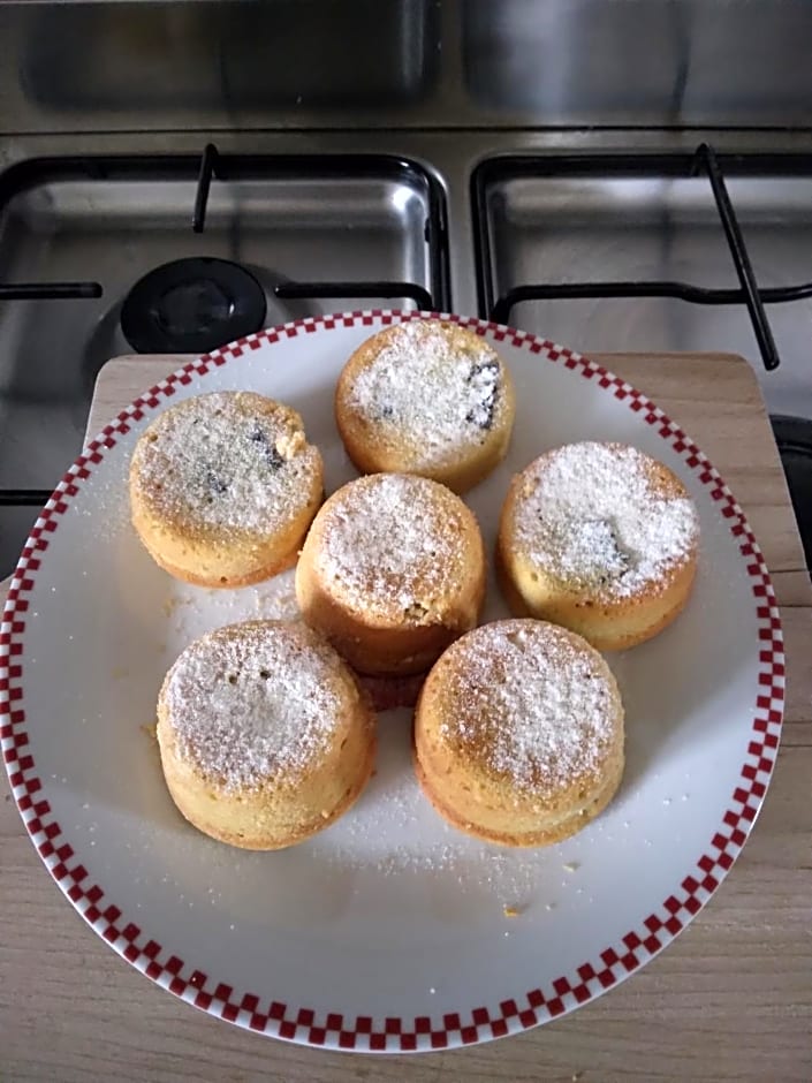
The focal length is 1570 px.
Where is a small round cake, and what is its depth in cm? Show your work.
Position in the image: (518, 734)
Opposite edges: (516, 845), (525, 619)
Size in the image = √((525 − 516)² + (845 − 619)²) = 226 px
Actual size ≈ 7.7 cm
Depth = focal length × actual size ÷ size in the image = 1570 × 7.7 ÷ 226 = 53.5 cm
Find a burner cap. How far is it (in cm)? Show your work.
Position in the image: (192, 307)
Opposite edges: (121, 320), (264, 293)
Size in the image = √((264 − 121)² + (320 − 293)²) = 146 px
Actual size ≈ 6.9 cm
Depth = focal length × actual size ÷ size in the image = 1570 × 6.9 ÷ 146 = 74.2 cm
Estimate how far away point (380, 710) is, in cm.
57.7
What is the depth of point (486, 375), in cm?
61.0
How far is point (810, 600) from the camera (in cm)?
62.0
